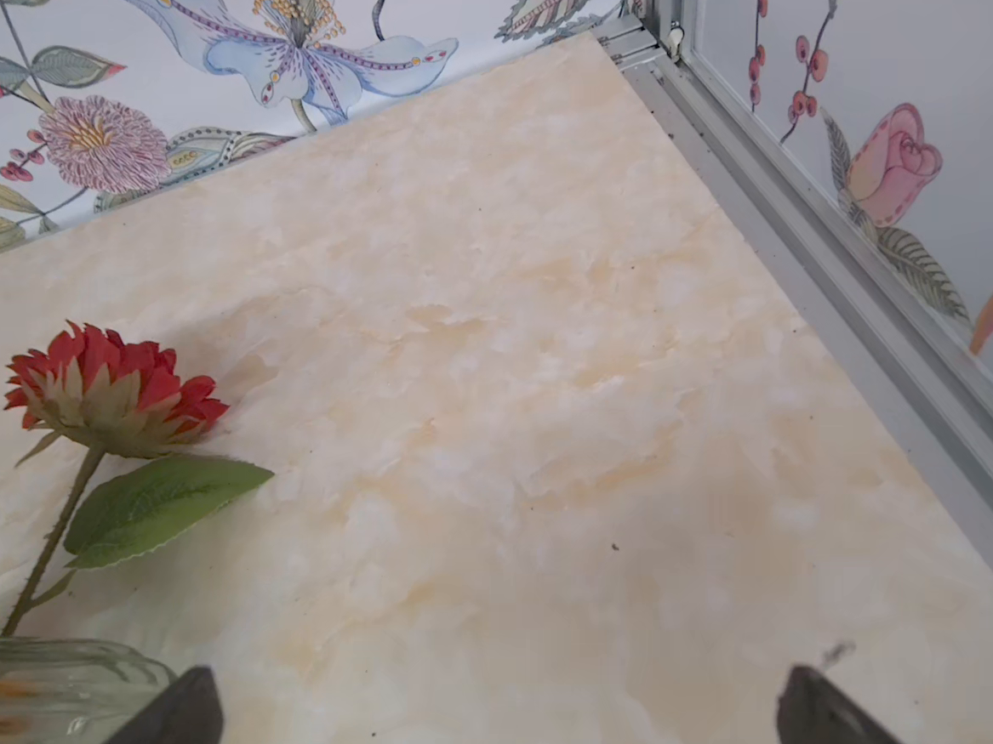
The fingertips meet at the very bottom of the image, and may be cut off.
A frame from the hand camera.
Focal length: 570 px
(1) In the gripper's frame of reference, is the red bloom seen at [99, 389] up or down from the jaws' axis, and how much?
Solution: The gripper should go 31 millimetres down.
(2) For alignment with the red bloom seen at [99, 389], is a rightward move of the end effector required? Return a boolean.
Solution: false
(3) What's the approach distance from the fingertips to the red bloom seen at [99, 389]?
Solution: It's 170 millimetres.
